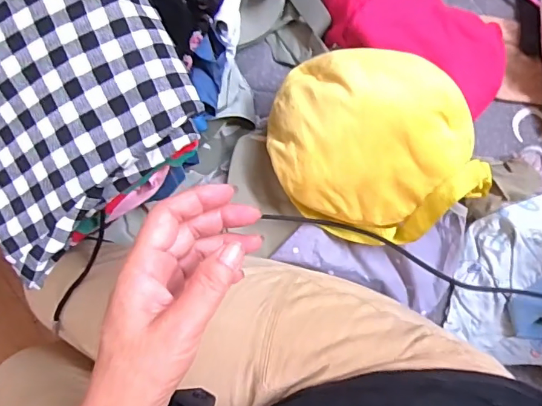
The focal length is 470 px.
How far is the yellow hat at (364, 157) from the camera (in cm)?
44.4
